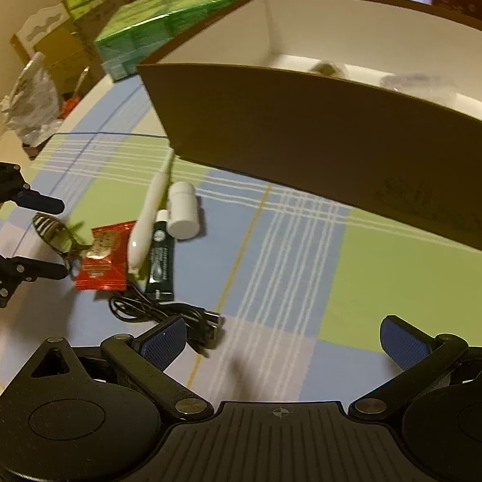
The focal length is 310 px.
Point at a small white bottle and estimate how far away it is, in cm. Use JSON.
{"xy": [182, 200], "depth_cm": 24.7}
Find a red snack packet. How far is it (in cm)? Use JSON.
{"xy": [104, 261], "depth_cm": 21.8}
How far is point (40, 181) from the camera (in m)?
0.332
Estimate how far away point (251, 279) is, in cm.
23.1
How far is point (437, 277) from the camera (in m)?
0.215
